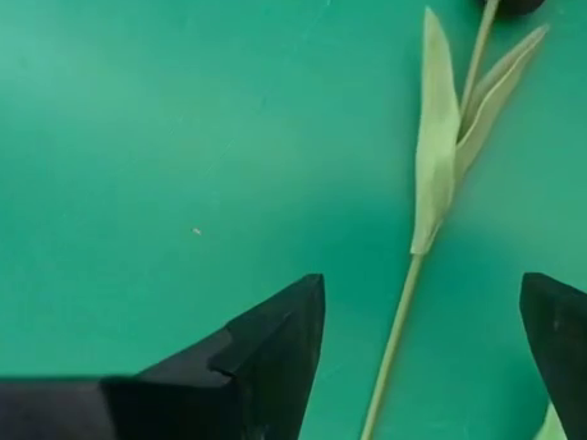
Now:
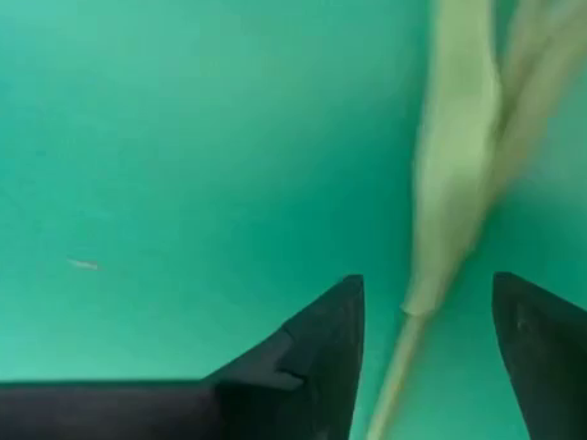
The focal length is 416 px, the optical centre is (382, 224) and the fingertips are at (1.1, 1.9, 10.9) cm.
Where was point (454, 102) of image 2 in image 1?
[434, 118]
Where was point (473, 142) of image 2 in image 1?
[448, 141]
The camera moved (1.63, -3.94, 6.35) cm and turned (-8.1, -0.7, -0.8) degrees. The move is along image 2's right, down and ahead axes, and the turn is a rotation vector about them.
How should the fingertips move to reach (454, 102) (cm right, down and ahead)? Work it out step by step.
In image 1: (434, 118)
Lens distortion: small
Corrected for the turn = (434, 118) rotated by (8.1, 0.7, 0.8) degrees = (444, 53)
Shift in y = 53 - 102 = -49 px
Pixels from centre = 53 - 224 = -171 px
Depth = (focal length × move down - pixels from centre × move ahead) / shift = (416 × (-3.94) - (-171) × 6.35) / (-49) = (-1639.04 - (-1085.85)) / (-49) = -553.19 / (-49) = 11.3 cm
Right of the camera = (x - centre x) × depth / focal length = (454 - 382) × 11.3 / 416 = 2.0 cm
Down from the camera = (y - centre y) × depth / focal length = (102 - 224) × 11.3 / 416 = -3.3 cm
From the fingertips = (right, down, depth) - fingertips = (2.0, -3.3, 11.3) - (1.1, 1.9, 10.9) = (0.9, -5.2, 0.4) cm
If I closed now, would that point be between the fingertips? no
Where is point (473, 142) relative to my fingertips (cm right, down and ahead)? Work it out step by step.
In image 1: (448, 141)
Lens distortion: small
Corrected for the turn = (448, 141) rotated by (8.1, 0.7, 0.8) degrees = (458, 78)
Shift in y = 78 - 142 = -64 px
Pixels from centre = 78 - 224 = -146 px
Depth = (focal length × move down - pixels from centre × move ahead) / shift = (416 × (-3.94) - (-146) × 6.35) / (-64) = (-1639.04 - (-927.1)) / (-64) = -711.94 / (-64) = 11.1 cm
Right of the camera = (x - centre x) × depth / focal length = (473 - 382) × 11.1 / 416 = 2.4 cm
Down from the camera = (y - centre y) × depth / focal length = (142 - 224) × 11.1 / 416 = -2.2 cm
From the fingertips = (right, down, depth) - fingertips = (2.4, -2.2, 11.1) - (1.1, 1.9, 10.9) = (1.3, -4.1, 0.2) cm
If I closed now, would that point be between the fingertips? no
